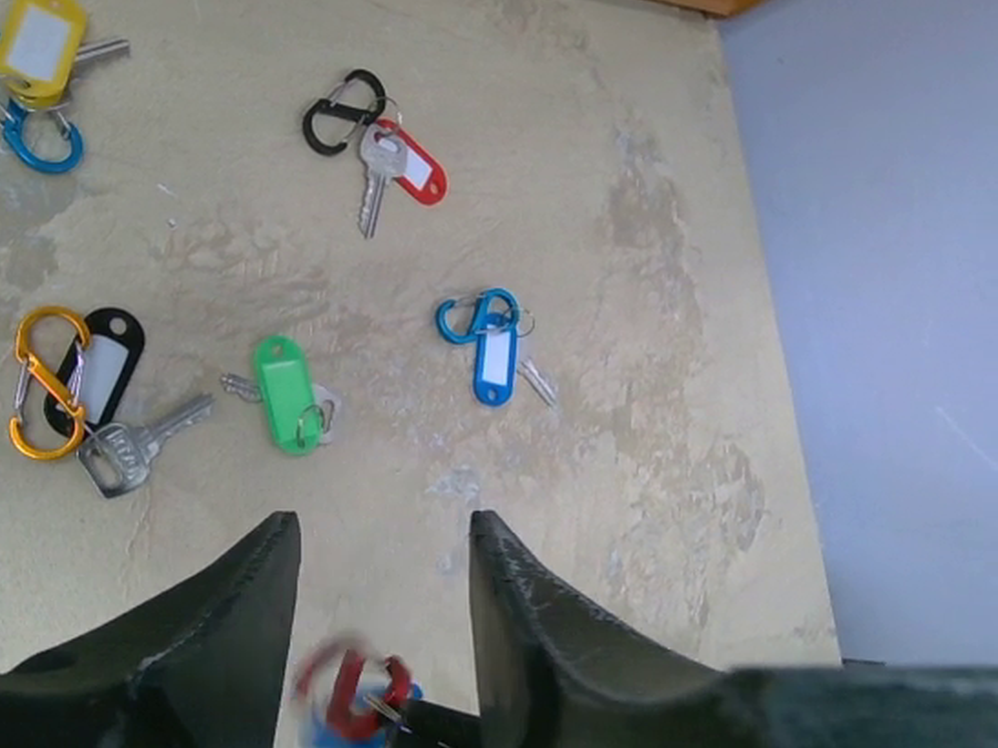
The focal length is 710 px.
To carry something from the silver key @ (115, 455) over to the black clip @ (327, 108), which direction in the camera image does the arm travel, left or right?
right
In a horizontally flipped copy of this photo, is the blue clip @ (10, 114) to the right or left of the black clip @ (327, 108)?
right
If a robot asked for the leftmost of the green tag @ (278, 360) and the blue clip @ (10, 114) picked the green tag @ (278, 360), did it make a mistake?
yes
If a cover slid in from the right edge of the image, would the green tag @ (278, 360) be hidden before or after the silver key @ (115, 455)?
before
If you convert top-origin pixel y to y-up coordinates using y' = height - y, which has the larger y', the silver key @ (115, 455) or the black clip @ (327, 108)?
the black clip
